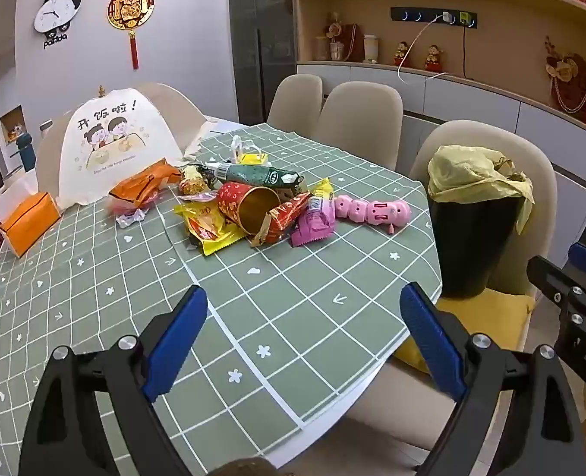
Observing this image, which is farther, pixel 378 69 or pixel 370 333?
pixel 378 69

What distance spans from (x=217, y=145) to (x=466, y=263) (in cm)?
68.1

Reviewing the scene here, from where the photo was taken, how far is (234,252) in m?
0.342

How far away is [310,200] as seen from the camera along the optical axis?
369mm

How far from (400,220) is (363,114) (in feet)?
2.718

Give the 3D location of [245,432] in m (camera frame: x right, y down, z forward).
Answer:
(-0.039, 0.158, 0.170)

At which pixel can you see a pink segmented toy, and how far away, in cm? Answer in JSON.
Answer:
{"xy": [372, 211], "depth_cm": 35.7}

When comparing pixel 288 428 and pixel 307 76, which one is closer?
pixel 288 428

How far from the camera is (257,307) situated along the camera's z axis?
27.4 cm

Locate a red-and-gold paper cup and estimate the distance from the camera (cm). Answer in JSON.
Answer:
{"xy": [249, 206], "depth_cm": 34.7}

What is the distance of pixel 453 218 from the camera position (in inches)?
16.71

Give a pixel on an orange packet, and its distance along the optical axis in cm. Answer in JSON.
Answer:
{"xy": [141, 189], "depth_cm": 40.8}

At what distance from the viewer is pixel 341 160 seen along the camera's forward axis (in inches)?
21.98

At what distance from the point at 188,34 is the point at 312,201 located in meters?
2.086

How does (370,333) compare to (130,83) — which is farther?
(130,83)

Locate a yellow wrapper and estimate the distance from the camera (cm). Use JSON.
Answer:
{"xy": [208, 226], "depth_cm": 38.1}

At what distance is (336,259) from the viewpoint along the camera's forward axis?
0.324 meters

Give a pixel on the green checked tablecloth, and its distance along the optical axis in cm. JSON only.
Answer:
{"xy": [133, 288], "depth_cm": 29.3}

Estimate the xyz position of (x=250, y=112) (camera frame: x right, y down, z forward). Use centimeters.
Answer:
(-35.8, -101.4, 197.1)

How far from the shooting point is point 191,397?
0.193m

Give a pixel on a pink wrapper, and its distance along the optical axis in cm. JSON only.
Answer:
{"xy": [314, 224], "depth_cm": 34.2}

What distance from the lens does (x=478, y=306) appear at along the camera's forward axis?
17.86 inches

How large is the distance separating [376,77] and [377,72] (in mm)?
27
